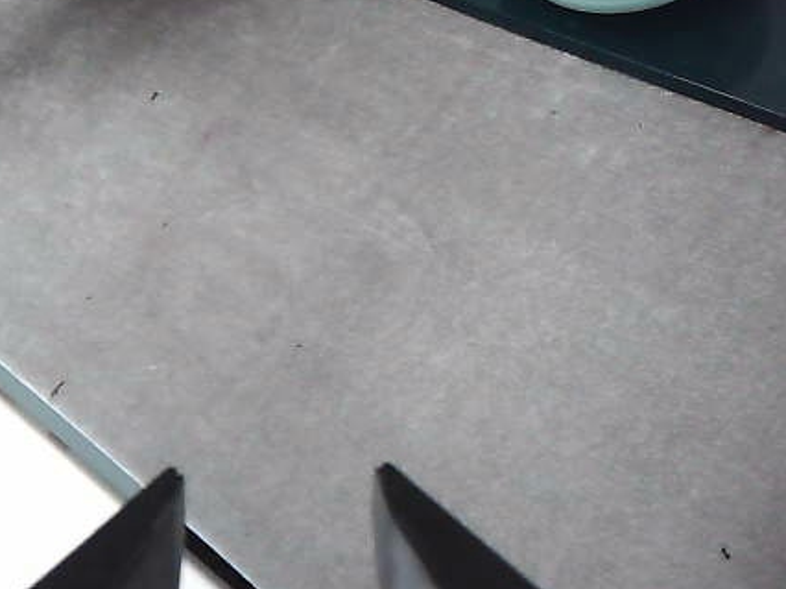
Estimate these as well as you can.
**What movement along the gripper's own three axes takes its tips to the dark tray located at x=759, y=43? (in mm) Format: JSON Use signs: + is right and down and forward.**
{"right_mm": 187, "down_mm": -46, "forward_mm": 232}

